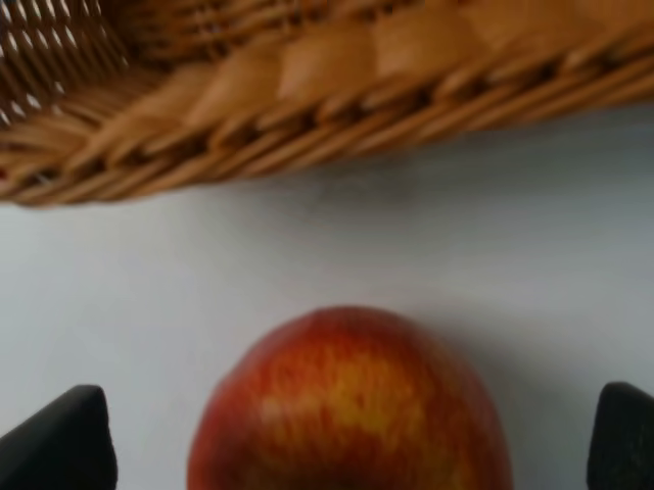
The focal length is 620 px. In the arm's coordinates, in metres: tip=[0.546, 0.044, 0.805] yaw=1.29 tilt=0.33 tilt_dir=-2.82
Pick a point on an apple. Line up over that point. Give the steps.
Apple: pixel (348, 400)
Going straight down, the gripper lands at: (348, 384)
Offset right in the picture ≈ 0.001 m
Offset up in the picture ≈ -0.003 m
Picture right, in the arm's axes = (cos(yaw), sin(yaw)) = (cos(1.29), sin(1.29)) = (0.277, 0.961)
Picture up, in the arm's axes = (-sin(yaw), cos(yaw)) = (-0.961, 0.277)
Move = offset right × picture right + offset up × picture up = 0.001 × (0.277, 0.961) + (-0.003) × (-0.961, 0.277) = (0.003, 0.000) m
New position = tip + move = (0.546, 0.044) + (0.003, 0.000) = (0.549, 0.044) m
Distance to move = √(0.003² + 0.000²) = 0.003 m
Lined up to begin with (within 0.02 m)? 0.003 < 0.02, so yes
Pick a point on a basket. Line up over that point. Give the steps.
Basket: pixel (121, 127)
Going straight down, the gripper lands at: (348, 384)
Offset right in the picture ≈ -0.055 m
Offset up in the picture ≈ 0.053 m
Picture right, in the arm's axes = (cos(yaw), sin(yaw)) = (cos(1.29), sin(1.29)) = (0.277, 0.961)
Picture up, in the arm's axes = (-sin(yaw), cos(yaw)) = (-0.961, 0.277)
Move = offset right × picture right + offset up × picture up = -0.055 × (0.277, 0.961) + 0.053 × (-0.961, 0.277) = (-0.066, -0.038) m
New position = tip + move = (0.546, 0.044) + (-0.066, -0.038) = (0.480, 0.006) m
Distance to move = √((-0.066)² + (-0.038)²) = 0.076 m
Lined up to begin with (within 0.02 m)? 0.076 ≥ 0.02, so no
